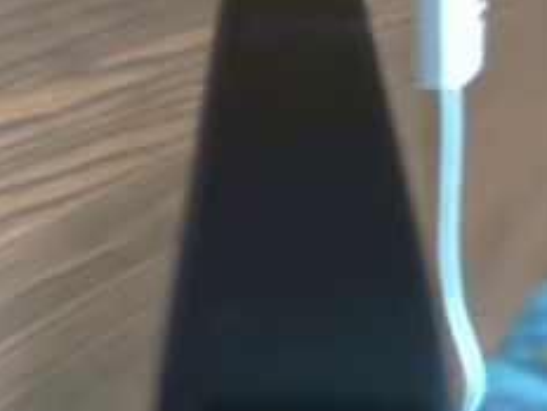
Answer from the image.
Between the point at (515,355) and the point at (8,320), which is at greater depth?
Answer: the point at (515,355)
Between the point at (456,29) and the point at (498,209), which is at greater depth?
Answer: the point at (498,209)
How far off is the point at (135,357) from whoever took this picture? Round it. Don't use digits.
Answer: thirty-four centimetres
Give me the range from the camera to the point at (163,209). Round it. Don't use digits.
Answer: thirty-four centimetres
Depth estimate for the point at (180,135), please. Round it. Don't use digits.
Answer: thirty-five centimetres
